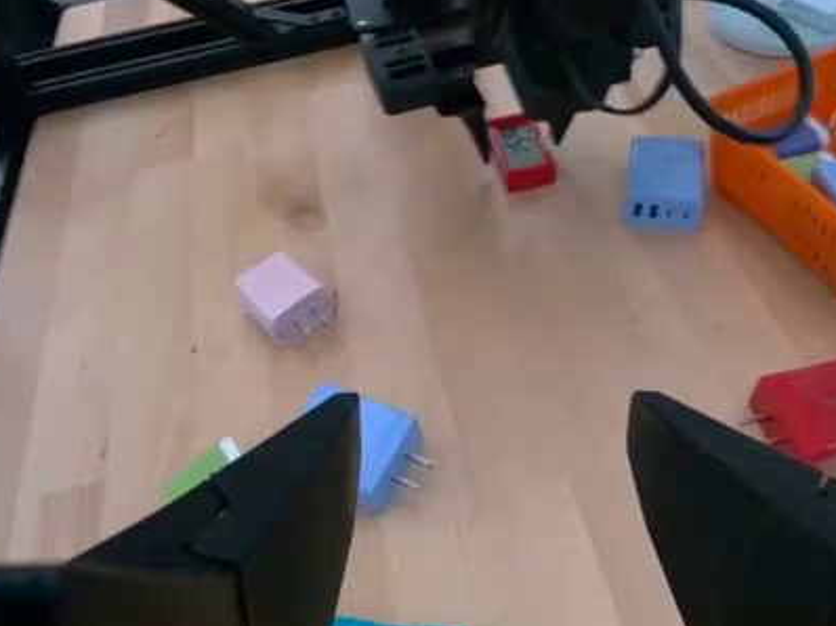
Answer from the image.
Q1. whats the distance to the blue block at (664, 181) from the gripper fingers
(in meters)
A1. About 0.344 meters straight-line.

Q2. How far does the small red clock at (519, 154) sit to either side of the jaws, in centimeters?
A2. That's 4.5 centimeters to the right.

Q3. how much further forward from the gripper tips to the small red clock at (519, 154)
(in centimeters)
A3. 37.8 centimeters.

